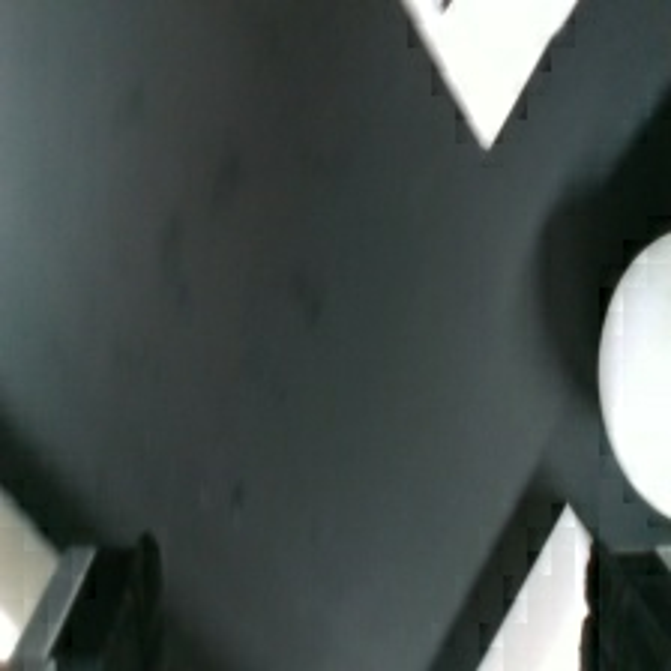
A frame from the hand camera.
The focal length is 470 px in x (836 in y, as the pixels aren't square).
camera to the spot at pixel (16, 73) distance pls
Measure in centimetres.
Depth: 18.3 cm.

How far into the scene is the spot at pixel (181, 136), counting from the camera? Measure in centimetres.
Somewhere near 18.7 cm.

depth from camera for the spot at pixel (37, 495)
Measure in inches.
Its depth is about 8.3 in.

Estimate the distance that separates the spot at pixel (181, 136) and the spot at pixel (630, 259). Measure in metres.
The distance is about 0.186 m.

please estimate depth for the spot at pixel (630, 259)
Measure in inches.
Around 7.8 in.

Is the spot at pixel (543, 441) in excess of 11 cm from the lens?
yes

